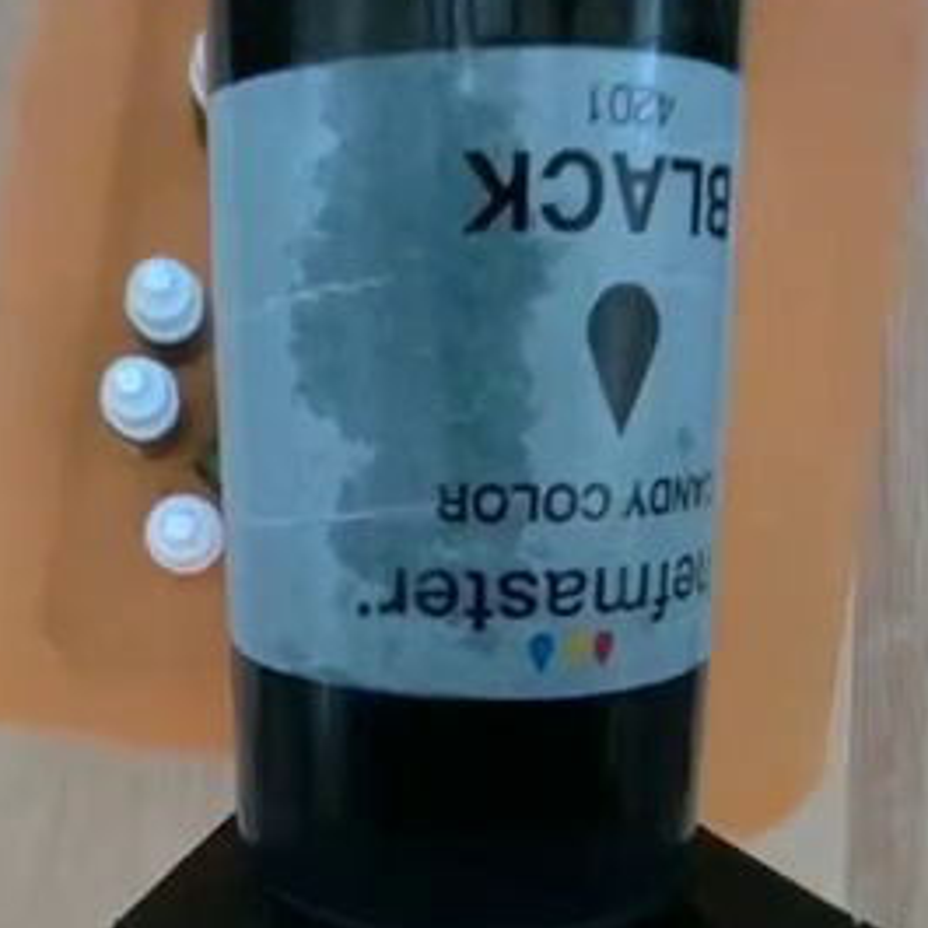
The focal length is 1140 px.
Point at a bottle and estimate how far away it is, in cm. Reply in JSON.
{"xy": [471, 124], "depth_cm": 6.4}
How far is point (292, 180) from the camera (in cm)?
6.9
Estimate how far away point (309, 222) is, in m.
0.069
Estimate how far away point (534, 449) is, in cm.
6.8
